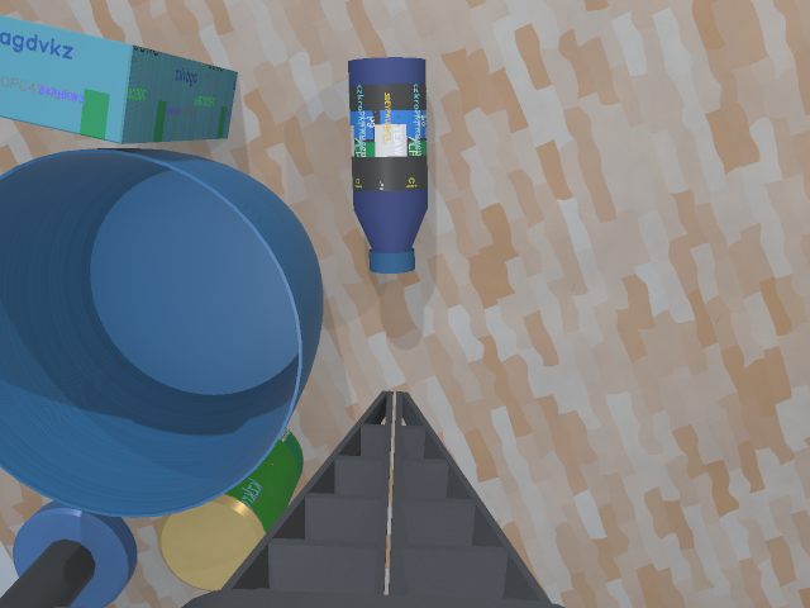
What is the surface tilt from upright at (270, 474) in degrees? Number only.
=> 0
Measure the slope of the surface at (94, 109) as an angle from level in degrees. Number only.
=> 0
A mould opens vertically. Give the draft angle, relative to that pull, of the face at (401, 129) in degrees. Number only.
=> 66
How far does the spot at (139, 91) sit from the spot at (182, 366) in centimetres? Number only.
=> 24.3
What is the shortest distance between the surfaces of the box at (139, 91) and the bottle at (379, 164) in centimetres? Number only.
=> 7.6
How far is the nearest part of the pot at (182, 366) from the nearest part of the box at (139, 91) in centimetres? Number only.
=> 0.5
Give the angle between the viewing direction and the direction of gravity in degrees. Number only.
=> 14
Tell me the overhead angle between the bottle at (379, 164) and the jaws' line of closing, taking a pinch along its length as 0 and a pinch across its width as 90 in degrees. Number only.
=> 86
